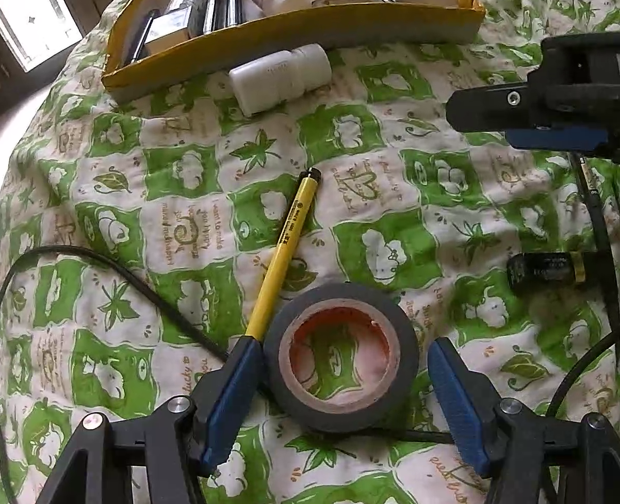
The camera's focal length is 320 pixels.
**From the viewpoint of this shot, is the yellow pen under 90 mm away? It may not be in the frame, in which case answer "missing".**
No.

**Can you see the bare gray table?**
No.

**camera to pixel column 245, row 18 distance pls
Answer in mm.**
221 mm.

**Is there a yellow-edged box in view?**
Yes.

